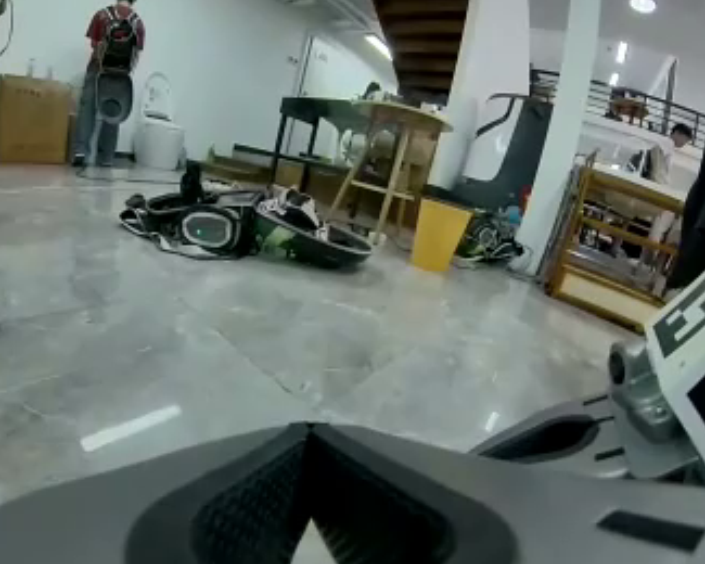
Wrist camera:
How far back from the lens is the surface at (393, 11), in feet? 8.9 feet
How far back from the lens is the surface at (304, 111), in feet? 7.3 feet
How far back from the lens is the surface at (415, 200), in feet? 7.8 feet
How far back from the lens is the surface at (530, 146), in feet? 7.2 feet
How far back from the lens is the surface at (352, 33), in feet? 12.1 feet
